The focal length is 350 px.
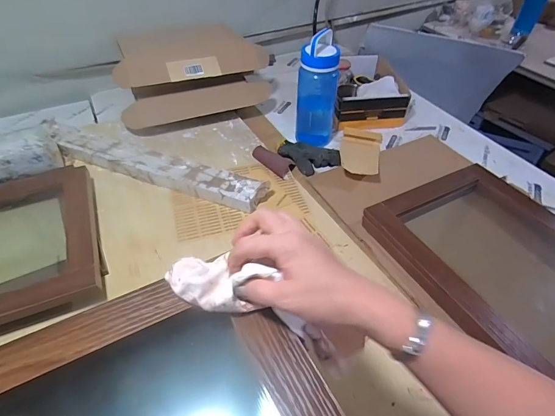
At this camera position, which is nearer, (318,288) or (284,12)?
(318,288)

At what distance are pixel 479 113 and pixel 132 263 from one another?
65.93 inches

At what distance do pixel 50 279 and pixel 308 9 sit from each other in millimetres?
1221

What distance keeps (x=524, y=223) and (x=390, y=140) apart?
41.8cm

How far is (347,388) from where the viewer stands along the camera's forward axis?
51.7cm

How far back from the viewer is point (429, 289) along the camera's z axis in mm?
643

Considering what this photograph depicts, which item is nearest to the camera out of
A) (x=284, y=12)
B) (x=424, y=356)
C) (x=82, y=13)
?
(x=424, y=356)

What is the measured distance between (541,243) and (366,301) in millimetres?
668

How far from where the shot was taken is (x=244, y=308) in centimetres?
32.2

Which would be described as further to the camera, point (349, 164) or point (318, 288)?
point (349, 164)

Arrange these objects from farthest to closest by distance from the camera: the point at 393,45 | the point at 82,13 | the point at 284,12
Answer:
the point at 393,45 → the point at 284,12 → the point at 82,13

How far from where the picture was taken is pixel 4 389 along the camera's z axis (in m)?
0.282

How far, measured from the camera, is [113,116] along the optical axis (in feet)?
3.688

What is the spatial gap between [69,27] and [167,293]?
1.131 m

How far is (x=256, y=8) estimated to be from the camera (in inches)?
50.36

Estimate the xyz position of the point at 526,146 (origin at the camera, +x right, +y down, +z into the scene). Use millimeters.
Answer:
(1114, -278, 1567)

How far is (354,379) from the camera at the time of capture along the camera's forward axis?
0.520 meters

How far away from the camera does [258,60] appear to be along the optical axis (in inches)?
41.08

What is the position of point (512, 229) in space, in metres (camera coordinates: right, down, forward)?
(0.514, 0.047, 0.766)

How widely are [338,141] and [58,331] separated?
86.3cm

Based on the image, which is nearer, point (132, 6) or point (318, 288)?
point (318, 288)

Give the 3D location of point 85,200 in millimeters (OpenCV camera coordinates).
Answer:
(-398, -15, 725)

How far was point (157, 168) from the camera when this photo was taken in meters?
0.833
